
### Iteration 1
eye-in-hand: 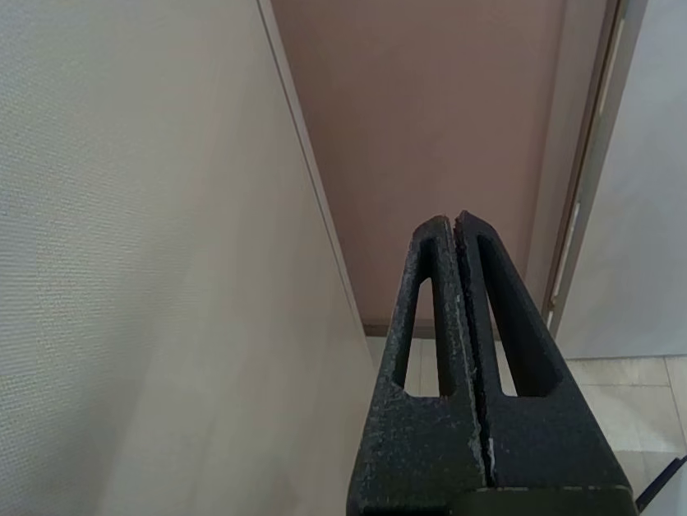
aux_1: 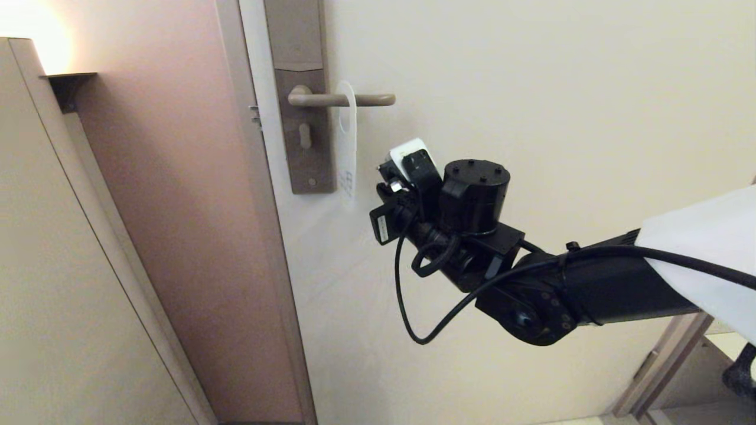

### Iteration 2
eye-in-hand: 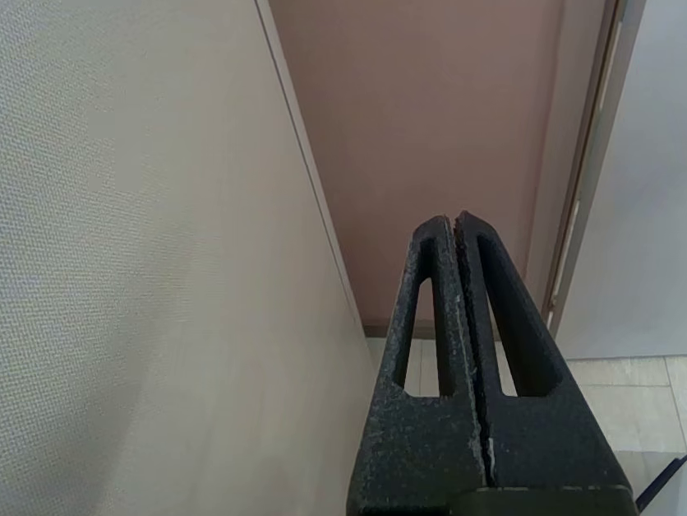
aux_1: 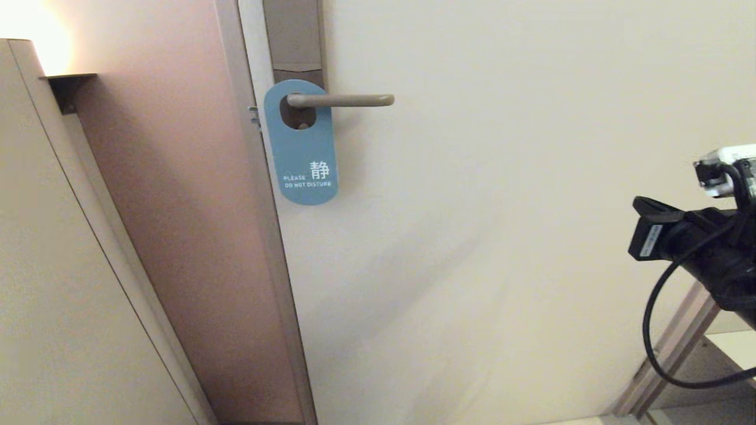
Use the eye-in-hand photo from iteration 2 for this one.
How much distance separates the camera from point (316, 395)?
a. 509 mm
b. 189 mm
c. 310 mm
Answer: a. 509 mm
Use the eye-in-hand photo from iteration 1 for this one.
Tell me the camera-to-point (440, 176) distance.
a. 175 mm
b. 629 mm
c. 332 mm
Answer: b. 629 mm
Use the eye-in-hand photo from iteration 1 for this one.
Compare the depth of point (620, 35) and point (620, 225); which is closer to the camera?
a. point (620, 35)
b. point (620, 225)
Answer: a. point (620, 35)
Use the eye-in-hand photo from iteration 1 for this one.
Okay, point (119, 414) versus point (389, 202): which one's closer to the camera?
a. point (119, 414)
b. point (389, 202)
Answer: a. point (119, 414)
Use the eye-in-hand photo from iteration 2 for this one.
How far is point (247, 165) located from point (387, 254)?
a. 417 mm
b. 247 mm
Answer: a. 417 mm
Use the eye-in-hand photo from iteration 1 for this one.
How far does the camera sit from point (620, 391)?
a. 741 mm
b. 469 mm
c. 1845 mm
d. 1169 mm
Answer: a. 741 mm
